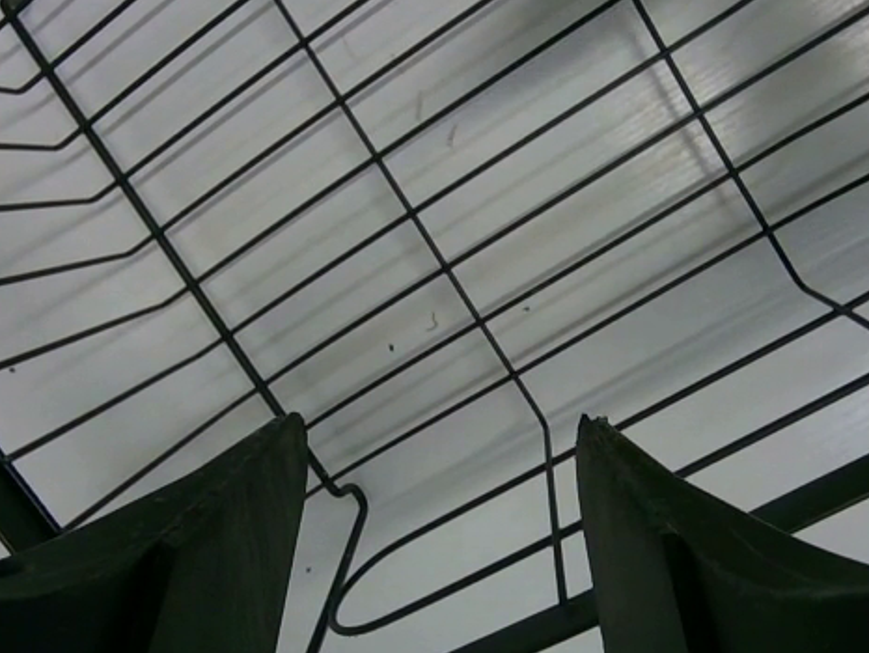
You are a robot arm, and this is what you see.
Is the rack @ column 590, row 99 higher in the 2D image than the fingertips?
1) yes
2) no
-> 1)
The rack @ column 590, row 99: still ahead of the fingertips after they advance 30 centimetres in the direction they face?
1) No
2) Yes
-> 1)
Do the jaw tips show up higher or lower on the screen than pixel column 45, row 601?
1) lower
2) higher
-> 2)
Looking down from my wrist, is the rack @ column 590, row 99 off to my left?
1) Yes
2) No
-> 2)
